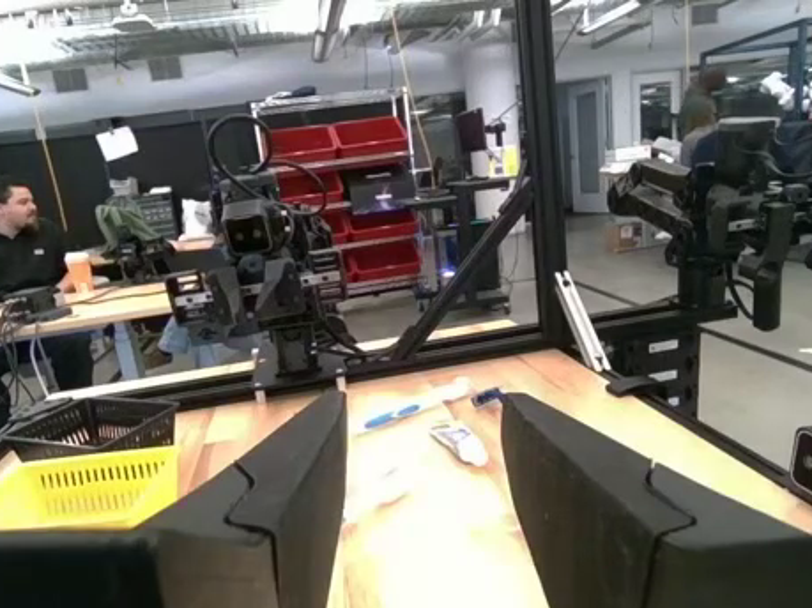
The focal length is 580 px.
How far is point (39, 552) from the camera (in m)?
0.035
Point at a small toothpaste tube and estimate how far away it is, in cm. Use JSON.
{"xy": [451, 433], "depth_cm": 56.6}
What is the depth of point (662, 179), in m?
0.821
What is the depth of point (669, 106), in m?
4.490
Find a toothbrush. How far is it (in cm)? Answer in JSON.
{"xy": [451, 391], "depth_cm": 68.2}
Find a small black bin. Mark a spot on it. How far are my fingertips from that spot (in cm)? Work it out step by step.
Where the fingertips would meet: at (429, 423), depth: about 11.0 cm
Small black bin: at (94, 425), depth: about 68.4 cm
Ahead = object depth - fingertip depth = 68.4 - 11.0 = 57.4 cm
Right of the fingertips: about -34.8 cm
Down from the fingertips: about 10.3 cm
Distance = sqrt(ahead^2 + right^2 + down^2) = sqrt(57.4^2 + (-34.8)^2 + 10.3^2) = 67.9 cm
